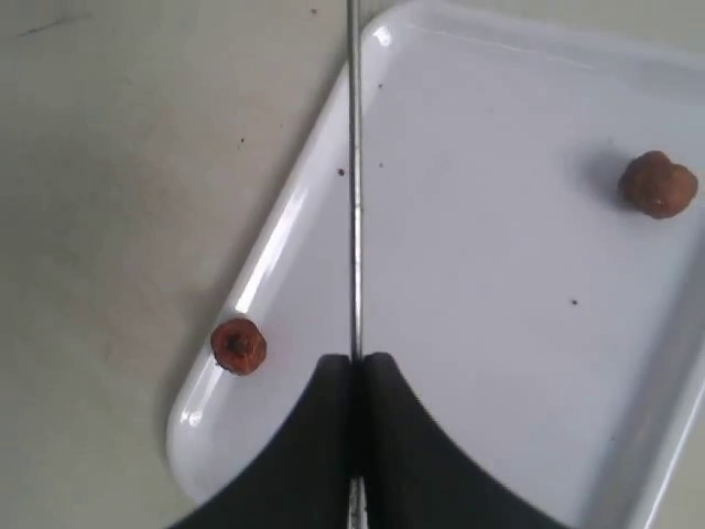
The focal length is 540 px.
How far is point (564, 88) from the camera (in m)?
0.24
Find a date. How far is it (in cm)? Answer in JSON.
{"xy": [240, 347], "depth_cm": 25.1}
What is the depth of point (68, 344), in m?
0.31
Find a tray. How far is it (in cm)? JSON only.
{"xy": [496, 330], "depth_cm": 22.8}
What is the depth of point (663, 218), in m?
0.21
